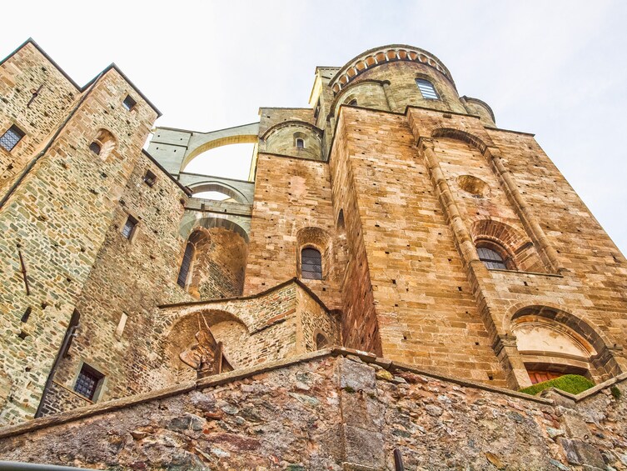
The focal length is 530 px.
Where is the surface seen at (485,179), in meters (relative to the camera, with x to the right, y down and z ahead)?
(5.17, -1.68, 15.82)

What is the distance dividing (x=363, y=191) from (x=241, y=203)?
22.1 feet

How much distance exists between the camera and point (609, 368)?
10359mm

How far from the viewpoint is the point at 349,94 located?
23078mm

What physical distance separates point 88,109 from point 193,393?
38.8 ft

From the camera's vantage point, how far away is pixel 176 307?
44.7 feet

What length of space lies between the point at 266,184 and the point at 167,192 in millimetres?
3595

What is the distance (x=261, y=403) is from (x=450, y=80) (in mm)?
23468

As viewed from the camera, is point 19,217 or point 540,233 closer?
point 19,217

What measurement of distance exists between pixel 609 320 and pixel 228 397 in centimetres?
944

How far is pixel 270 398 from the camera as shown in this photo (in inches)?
208

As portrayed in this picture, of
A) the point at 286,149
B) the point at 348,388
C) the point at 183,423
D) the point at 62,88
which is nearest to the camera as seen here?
the point at 183,423

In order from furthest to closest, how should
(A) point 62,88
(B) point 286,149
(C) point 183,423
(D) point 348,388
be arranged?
(B) point 286,149 → (A) point 62,88 → (D) point 348,388 → (C) point 183,423

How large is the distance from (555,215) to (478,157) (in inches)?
131

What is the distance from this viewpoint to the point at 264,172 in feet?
64.7

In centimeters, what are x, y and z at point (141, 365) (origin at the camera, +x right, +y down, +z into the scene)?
(-392, 295, 1194)

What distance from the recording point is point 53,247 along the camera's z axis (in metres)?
11.0

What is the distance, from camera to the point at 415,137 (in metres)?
17.3

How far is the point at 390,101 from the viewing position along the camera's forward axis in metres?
21.8

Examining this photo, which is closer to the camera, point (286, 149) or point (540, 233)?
point (540, 233)

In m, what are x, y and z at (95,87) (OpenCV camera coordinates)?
(-6.45, -4.38, 15.52)

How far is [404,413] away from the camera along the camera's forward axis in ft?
18.7

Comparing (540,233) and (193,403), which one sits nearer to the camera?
(193,403)
